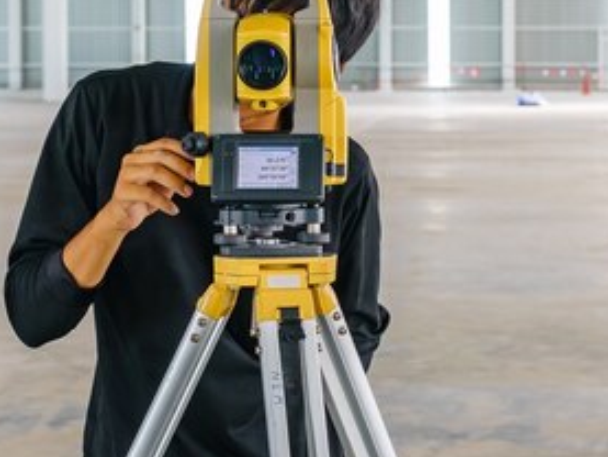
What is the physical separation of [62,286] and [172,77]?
39cm

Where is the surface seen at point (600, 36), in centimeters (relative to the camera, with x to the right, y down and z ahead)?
(1184, -768, 6308)

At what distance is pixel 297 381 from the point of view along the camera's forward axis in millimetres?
2519

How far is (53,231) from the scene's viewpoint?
265cm

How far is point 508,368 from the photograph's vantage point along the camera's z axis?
793 cm

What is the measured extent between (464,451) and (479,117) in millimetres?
32502

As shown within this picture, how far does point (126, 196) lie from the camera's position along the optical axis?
2338 millimetres

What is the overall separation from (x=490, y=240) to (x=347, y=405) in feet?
36.2

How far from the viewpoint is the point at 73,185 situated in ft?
8.69

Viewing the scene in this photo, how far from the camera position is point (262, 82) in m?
2.16

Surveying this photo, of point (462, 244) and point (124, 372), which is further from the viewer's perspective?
point (462, 244)

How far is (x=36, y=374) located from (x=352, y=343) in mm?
5591

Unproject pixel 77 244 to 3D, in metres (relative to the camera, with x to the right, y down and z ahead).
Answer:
(-0.35, 0.02, 2.49)

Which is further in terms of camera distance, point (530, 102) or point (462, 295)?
point (530, 102)

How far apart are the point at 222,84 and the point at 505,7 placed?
6141 centimetres

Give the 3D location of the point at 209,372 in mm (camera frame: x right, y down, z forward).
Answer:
(-152, 233, 2621)

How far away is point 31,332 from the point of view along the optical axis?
105 inches

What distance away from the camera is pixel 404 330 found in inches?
354

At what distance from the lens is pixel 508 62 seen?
62.4 meters

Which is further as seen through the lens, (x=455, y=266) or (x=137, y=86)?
(x=455, y=266)

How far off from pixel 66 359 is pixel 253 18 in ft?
20.4

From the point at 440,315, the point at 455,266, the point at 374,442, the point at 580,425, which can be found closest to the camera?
the point at 374,442

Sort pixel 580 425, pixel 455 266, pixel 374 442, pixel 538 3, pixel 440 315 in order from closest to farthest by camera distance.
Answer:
1. pixel 374 442
2. pixel 580 425
3. pixel 440 315
4. pixel 455 266
5. pixel 538 3
